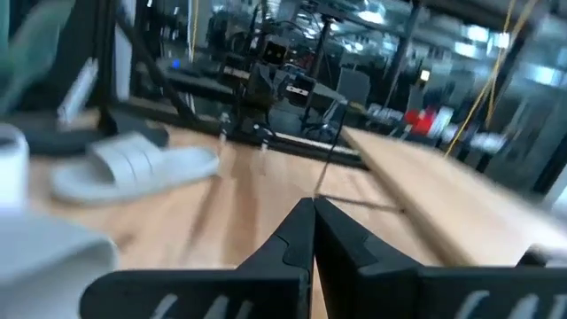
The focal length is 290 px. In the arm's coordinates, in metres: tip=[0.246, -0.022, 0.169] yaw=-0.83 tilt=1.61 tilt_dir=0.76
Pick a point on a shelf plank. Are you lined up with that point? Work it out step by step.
Shelf plank: at (443, 181)
Going straight down, the gripper lands: below the picture
Gap right in the picture ≈ 0.200 m
Gap up in the picture ≈ 0.240 m
Picture right, in the arm's axes = (cos(yaw), sin(yaw)) = (cos(-0.83), sin(-0.83)) = (0.675, -0.738)
Picture up, in the arm's axes = (-sin(yaw), cos(yaw)) = (0.738, 0.675)
Move = gap right * picture right + gap up * picture up = 0.200 * (0.675, -0.738) + 0.240 * (0.738, 0.675) = (0.312, 0.014) m
Goal = tip + move = (0.246, -0.022) + (0.312, 0.014) = (0.558, -0.008) m
Distance to move = sqrt(0.312^2 + 0.014^2) = 0.312 m
Lined up (within 0.02 m)? 0.312 >= 0.02, so no
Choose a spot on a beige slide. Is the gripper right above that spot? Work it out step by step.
Beige slide: at (137, 168)
Going straight down, the gripper lands: below the picture
Gap right in the picture ≈ -0.193 m
Gap up in the picture ≈ 0.272 m
Picture right, in the arm's axes = (cos(yaw), sin(yaw)) = (cos(-0.83), sin(-0.83)) = (0.675, -0.738)
Picture up, in the arm's axes = (-sin(yaw), cos(yaw)) = (0.738, 0.675)
Move = gap right * picture right + gap up * picture up = -0.193 * (0.675, -0.738) + 0.272 * (0.738, 0.675) = (0.070, 0.326) m
Goal = tip + move = (0.246, -0.022) + (0.070, 0.326) = (0.316, 0.304) m
Distance to move = sqrt(0.070^2 + 0.326^2) = 0.333 m
Lined up (within 0.02 m)? 0.333 >= 0.02, so no
